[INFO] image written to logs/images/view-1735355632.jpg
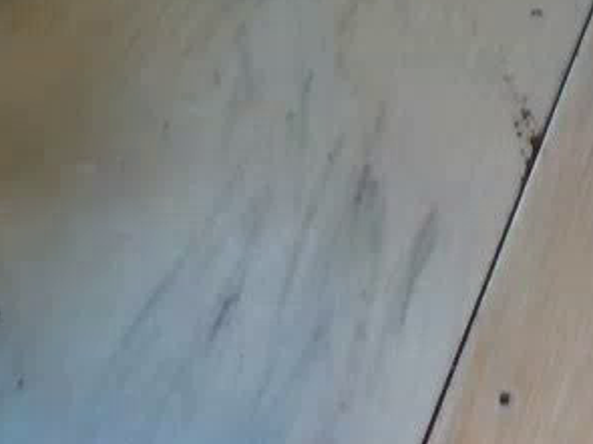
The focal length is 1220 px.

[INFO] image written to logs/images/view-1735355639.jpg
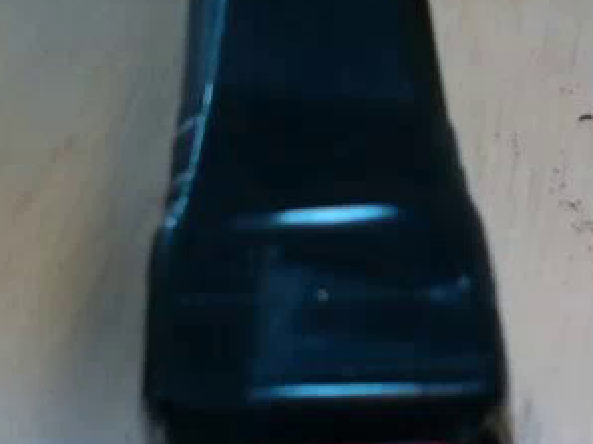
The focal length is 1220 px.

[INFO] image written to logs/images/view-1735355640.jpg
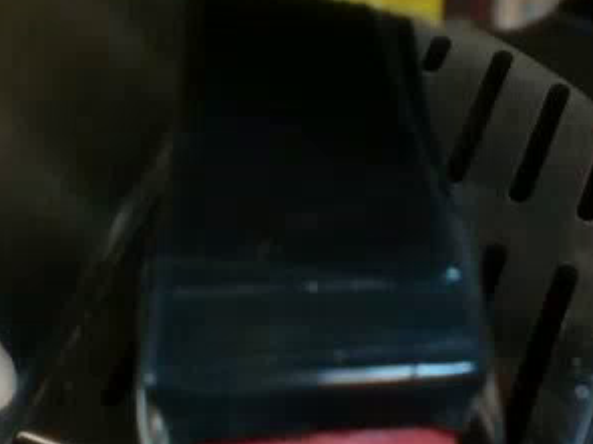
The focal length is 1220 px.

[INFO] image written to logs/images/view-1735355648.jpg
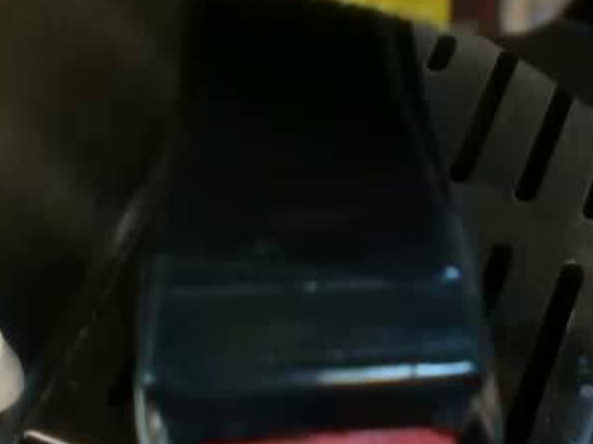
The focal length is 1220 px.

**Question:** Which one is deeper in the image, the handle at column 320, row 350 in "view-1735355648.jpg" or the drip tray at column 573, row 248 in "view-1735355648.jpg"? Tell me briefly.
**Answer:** The farther one is the drip tray.

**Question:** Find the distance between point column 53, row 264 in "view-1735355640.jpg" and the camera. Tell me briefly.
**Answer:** The camera is 25.6 centimeters from point column 53, row 264 in "view-1735355640.jpg".

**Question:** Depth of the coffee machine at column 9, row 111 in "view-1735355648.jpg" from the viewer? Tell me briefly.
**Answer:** Its depth is about 22.7 centimeters.

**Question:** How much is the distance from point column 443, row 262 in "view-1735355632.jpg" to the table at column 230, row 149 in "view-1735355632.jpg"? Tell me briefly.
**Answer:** Close to 6.9 centimeters.

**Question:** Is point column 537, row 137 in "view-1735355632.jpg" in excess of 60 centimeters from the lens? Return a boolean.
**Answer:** False

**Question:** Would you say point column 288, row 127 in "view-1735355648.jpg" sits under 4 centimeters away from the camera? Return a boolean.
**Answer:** False

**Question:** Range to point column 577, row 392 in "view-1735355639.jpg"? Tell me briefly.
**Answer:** 27.2 centimeters, roughly.

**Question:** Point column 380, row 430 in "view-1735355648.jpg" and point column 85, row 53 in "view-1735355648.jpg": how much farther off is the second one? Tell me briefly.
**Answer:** Around 16.2 centimeters, I think.

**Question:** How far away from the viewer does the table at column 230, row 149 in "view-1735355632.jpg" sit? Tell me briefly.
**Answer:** 35.3 centimeters or so.

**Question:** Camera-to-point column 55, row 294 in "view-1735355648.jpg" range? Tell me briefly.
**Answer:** It's 25.8 centimeters away.

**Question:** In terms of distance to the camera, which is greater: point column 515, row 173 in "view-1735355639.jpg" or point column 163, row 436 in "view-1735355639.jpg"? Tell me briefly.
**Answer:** Point column 515, row 173 in "view-1735355639.jpg" is further away.

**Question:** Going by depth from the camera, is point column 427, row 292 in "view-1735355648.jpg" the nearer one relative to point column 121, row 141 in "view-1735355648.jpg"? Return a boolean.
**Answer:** True

